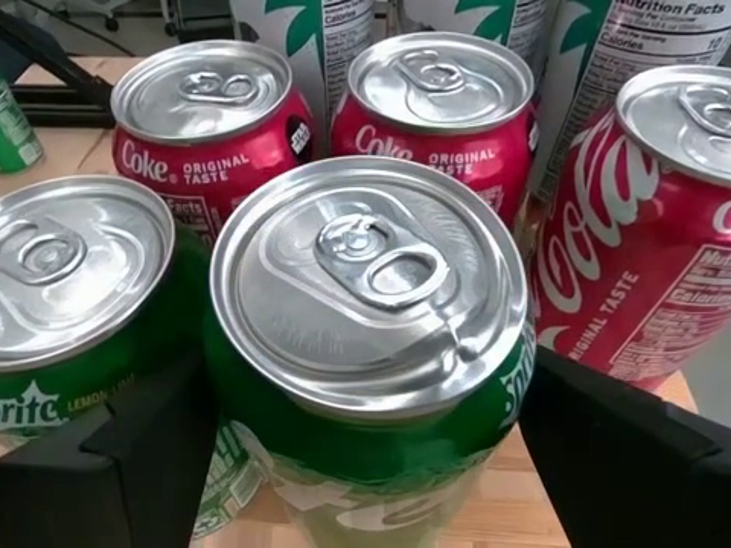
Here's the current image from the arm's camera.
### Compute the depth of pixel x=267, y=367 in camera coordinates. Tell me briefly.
That's 7.5 cm.

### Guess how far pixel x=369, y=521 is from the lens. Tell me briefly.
Close to 9.7 cm.

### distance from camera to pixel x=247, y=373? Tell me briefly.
Approximately 8.0 cm.

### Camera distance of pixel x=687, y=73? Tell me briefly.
I'd estimate 15.0 cm.

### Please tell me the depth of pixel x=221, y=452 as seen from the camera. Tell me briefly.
Looks like 13.7 cm.

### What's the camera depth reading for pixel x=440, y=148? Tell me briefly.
The camera is 13.6 cm from pixel x=440, y=148.

